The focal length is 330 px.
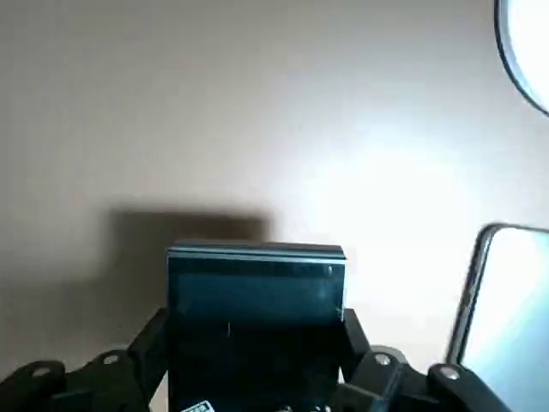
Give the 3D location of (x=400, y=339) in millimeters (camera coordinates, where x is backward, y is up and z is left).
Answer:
(-213, -83, -80)

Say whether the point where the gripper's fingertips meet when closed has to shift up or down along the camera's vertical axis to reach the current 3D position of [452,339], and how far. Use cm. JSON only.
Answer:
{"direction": "down", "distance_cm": 3.3}

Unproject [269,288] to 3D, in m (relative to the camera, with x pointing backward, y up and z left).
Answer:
(-0.132, -0.031, 0.002)

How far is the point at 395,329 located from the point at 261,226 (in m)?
0.109

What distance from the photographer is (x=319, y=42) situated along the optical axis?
7.23 inches

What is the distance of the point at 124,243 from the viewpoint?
0.661 ft

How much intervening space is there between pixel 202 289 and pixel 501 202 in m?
0.182

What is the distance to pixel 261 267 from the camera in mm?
131

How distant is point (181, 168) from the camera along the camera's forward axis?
19.4 cm

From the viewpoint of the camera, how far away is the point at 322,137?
19.2 cm

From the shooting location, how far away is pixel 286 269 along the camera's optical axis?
13.1cm

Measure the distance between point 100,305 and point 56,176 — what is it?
8.3cm

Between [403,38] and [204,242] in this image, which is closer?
[204,242]

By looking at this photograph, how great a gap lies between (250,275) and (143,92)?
0.414 ft

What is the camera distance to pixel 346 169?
0.641 feet

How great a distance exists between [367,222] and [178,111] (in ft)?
0.420

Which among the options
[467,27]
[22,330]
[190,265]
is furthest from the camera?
[22,330]

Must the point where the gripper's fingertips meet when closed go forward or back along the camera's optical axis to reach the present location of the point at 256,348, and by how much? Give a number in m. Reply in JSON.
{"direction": "back", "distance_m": 0.022}

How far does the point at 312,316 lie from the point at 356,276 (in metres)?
0.081

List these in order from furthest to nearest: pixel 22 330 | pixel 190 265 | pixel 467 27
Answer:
pixel 22 330
pixel 467 27
pixel 190 265

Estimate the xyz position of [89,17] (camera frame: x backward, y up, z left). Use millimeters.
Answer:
(-180, 106, 102)

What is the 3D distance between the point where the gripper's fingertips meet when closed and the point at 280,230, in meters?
0.060

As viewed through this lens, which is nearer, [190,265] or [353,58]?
[190,265]

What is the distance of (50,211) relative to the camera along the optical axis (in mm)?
198

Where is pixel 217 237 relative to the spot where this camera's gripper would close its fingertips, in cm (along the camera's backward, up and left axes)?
(-4.5, 3.5, 2.7)

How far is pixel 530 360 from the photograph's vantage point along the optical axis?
0.212 metres

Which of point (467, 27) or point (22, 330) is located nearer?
point (467, 27)
